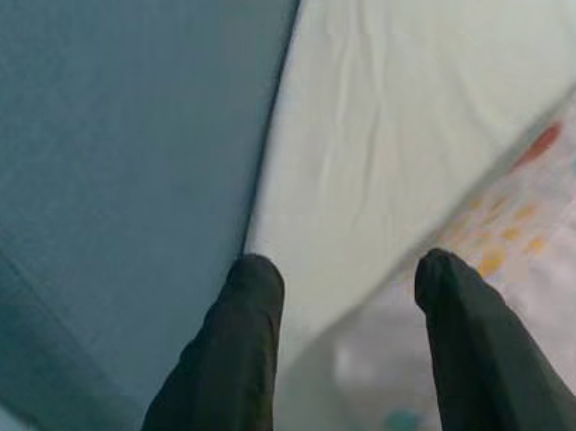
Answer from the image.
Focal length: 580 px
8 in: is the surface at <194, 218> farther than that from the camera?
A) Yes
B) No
A)
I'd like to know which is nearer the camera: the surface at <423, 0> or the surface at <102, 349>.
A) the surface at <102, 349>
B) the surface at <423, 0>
A)
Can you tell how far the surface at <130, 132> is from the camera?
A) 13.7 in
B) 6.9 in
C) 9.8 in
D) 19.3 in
A)
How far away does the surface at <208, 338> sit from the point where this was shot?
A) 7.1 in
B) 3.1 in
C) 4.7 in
B)
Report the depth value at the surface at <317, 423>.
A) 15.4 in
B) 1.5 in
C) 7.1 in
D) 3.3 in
A)
